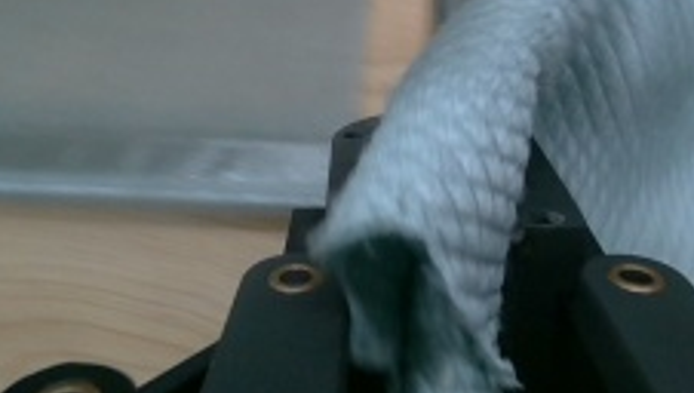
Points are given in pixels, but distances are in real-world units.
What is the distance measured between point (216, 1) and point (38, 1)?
5.9 centimetres

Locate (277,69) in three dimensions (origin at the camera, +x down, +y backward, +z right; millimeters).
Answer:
(-38, -198, -21)

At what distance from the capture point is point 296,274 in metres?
0.08

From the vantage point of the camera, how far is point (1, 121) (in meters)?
0.19

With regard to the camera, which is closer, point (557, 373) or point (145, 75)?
point (557, 373)

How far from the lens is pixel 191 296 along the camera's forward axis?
165 mm

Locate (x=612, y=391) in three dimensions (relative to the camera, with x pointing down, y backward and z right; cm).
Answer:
(1.8, -6.2, 2.5)

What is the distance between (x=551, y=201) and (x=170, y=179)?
12.4 centimetres

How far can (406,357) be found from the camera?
0.254 feet

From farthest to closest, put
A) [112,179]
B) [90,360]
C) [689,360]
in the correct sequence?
[112,179], [90,360], [689,360]

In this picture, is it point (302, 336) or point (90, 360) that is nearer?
point (302, 336)

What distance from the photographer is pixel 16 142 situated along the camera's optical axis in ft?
0.62

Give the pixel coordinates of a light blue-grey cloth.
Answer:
(581, 124)

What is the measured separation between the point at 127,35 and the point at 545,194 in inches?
6.43

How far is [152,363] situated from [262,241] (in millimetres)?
38

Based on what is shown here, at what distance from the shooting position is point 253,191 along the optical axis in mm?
178

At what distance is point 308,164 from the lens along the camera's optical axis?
182 mm

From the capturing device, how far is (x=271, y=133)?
7.36 inches
